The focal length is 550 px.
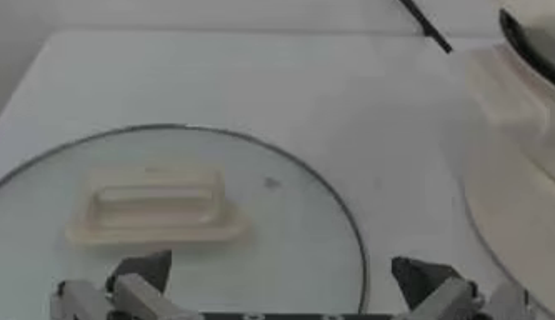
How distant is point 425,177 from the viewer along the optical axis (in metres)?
0.47

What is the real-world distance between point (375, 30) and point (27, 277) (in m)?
0.49

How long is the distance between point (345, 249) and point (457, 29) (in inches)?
15.97

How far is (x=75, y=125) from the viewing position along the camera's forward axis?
1.569ft

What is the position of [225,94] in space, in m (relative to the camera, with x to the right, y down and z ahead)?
(-0.052, -0.065, 0.540)

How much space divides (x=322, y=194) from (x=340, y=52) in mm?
250

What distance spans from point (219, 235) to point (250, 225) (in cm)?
5.3

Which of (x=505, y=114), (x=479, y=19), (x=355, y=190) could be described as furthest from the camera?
(x=479, y=19)

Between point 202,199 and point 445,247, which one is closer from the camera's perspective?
point 202,199

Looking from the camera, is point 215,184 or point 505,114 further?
point 215,184

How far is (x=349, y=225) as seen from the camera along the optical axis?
409 mm

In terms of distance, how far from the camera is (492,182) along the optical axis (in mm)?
388

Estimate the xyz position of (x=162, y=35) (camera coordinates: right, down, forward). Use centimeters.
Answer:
(-13.4, -14.4, 62.5)

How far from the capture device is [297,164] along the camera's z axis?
1.509 feet

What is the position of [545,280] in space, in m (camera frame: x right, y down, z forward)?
(0.167, 0.075, 0.352)

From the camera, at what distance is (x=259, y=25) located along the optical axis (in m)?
0.65

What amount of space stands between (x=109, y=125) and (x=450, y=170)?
0.30m

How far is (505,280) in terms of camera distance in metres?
0.39

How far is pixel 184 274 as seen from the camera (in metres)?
0.36

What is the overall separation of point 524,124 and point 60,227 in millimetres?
302

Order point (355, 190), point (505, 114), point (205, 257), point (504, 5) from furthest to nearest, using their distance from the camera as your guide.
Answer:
point (355, 190)
point (205, 257)
point (505, 114)
point (504, 5)

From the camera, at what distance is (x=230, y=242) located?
1.263 ft

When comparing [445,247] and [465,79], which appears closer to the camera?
[465,79]
